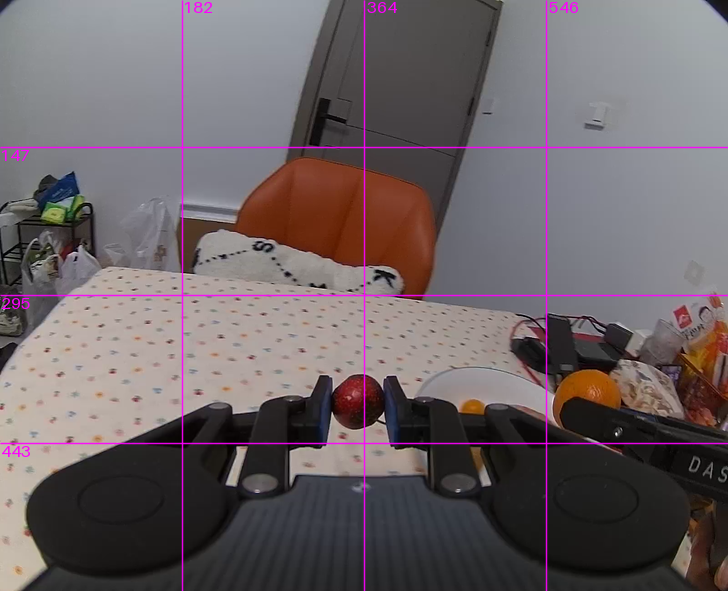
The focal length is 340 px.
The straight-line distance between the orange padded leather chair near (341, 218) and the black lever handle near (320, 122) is 908 mm.
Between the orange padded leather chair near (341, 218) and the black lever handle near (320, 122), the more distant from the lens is the black lever handle.
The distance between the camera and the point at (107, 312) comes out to 311 mm.
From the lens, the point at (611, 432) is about 119 mm away.
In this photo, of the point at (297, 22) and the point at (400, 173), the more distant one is the point at (400, 173).
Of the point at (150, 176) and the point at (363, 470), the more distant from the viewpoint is the point at (150, 176).
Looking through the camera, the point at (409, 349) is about 411 mm away.
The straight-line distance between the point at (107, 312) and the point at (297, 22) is 1577 mm.
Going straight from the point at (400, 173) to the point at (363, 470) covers 1635 mm.
